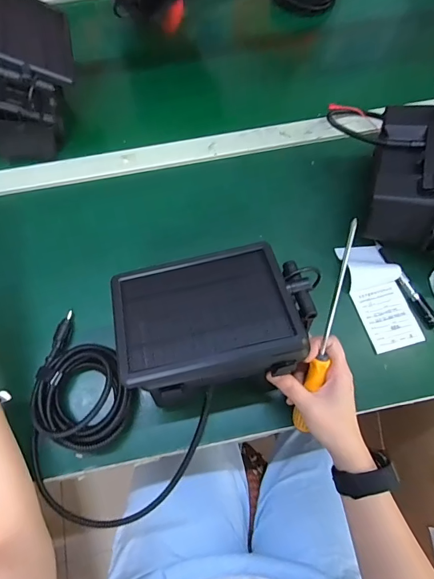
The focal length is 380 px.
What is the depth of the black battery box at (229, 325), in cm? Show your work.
Edge pixels: (113, 324), (320, 276)
Real size ≈ 20.4 cm
Apparent size = sqrt((320 - 113)^2 + (324 - 276)^2) = 212 px
Depth = focal length * real size / apparent size = 380 * 20.4 / 212 = 36.6 cm
